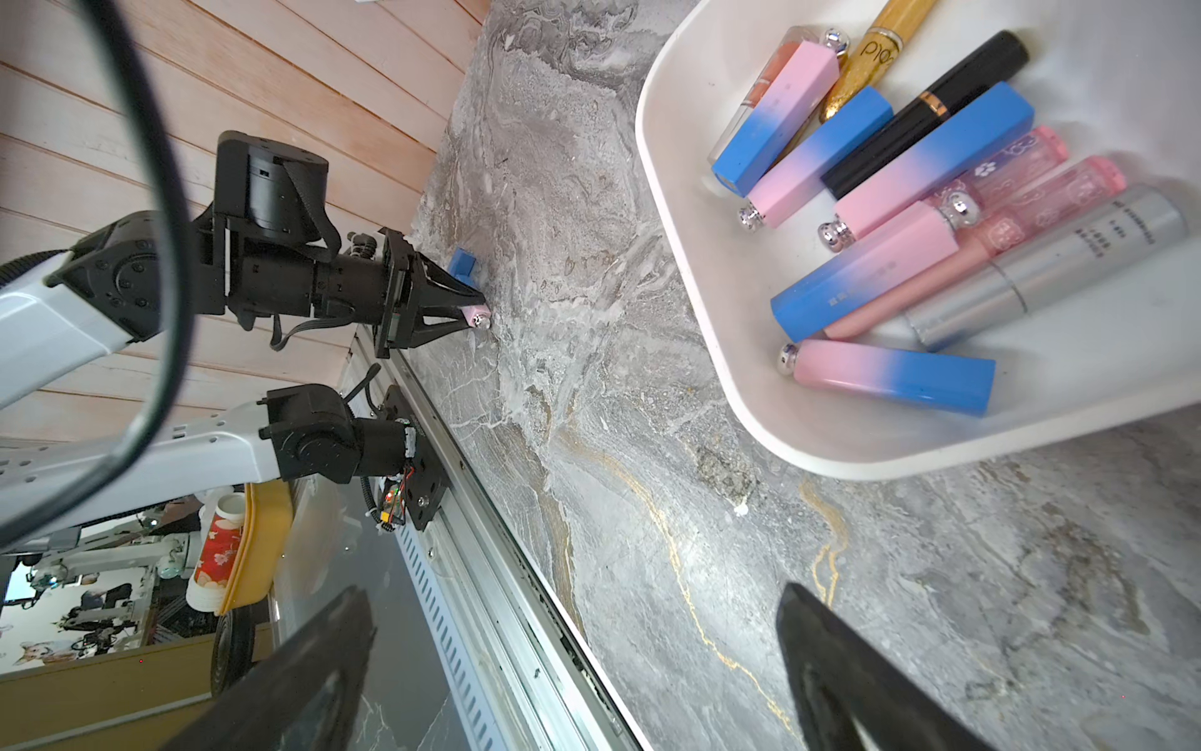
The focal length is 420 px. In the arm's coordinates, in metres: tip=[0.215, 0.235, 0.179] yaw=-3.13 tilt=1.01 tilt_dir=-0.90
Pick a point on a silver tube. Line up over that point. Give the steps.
Silver tube: pixel (1053, 266)
Spot straight below the gripper: (812, 550)
Offset right in the image ≈ 0.100 m
Offset up in the image ≈ 0.102 m
Image right, in the arm's axes = (cos(yaw), sin(yaw)) = (cos(-3.13), sin(-3.13)) = (-1.000, -0.012)
Image up, in the arm's axes = (-sin(yaw), cos(yaw)) = (0.012, -1.000)
Move = offset right × image right + offset up × image up = 0.100 × (-1.000, -0.012) + 0.102 × (0.012, -1.000) = (-0.099, -0.103) m
Target = tip + move = (0.215, 0.235) + (-0.099, -0.103) = (0.116, 0.132) m
Distance to move = √((-0.099)² + (-0.103)²) = 0.143 m
Lined up before moving (within 0.02 m)? 0.143 ≥ 0.02, so no
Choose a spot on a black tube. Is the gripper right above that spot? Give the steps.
Black tube: pixel (929, 111)
Spot straight below the gripper: (812, 550)
Offset right in the image ≈ 0.077 m
Offset up in the image ≈ 0.183 m
Image right, in the arm's axes = (cos(yaw), sin(yaw)) = (cos(-3.13), sin(-3.13)) = (-1.000, -0.012)
Image up, in the arm's axes = (-sin(yaw), cos(yaw)) = (0.012, -1.000)
Move = offset right × image right + offset up × image up = 0.077 × (-1.000, -0.012) + 0.183 × (0.012, -1.000) = (-0.075, -0.184) m
Target = tip + move = (0.215, 0.235) + (-0.075, -0.184) = (0.140, 0.051) m
Distance to move = √((-0.075)² + (-0.184)²) = 0.199 m
Lined up (within 0.02 m)? 0.199 ≥ 0.02, so no
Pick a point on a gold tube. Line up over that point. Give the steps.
Gold tube: pixel (870, 57)
Spot straight below the gripper: (812, 550)
Offset right in the image ≈ 0.061 m
Offset up in the image ≈ 0.227 m
Image right, in the arm's axes = (cos(yaw), sin(yaw)) = (cos(-3.13), sin(-3.13)) = (-1.000, -0.012)
Image up, in the arm's axes = (-sin(yaw), cos(yaw)) = (0.012, -1.000)
Move = offset right × image right + offset up × image up = 0.061 × (-1.000, -0.012) + 0.227 × (0.012, -1.000) = (-0.058, -0.228) m
Target = tip + move = (0.215, 0.235) + (-0.058, -0.228) = (0.157, 0.007) m
Distance to move = √((-0.058)² + (-0.228)²) = 0.235 m
Lined up before moving (within 0.02 m)? 0.235 ≥ 0.02, so no
